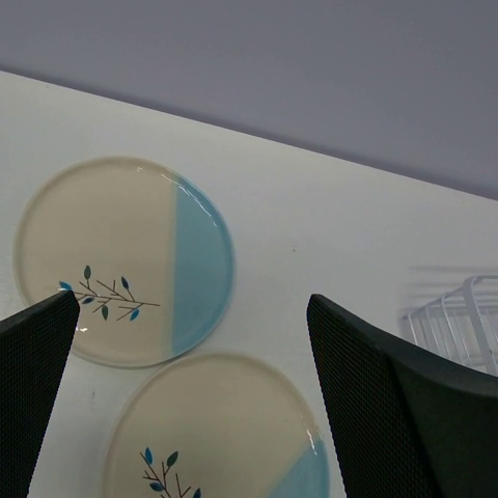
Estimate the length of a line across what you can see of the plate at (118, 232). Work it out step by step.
True size: about 20.9 cm
Edges: (48, 182), (203, 337)
Size in pixels = sqrt((203 - 48)^2 + (337 - 182)^2) = 219 px
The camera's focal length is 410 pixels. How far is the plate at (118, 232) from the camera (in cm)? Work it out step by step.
Depth = focal length * true size / size in pixels = 410 * 20.9 / 219 = 39.1 cm
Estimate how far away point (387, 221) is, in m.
0.527
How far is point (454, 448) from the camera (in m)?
0.061
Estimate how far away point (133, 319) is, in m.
0.372
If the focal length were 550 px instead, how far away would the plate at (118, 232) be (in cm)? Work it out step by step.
Depth = focal length * true size / size in pixels = 550 * 20.9 / 219 = 52.5 cm
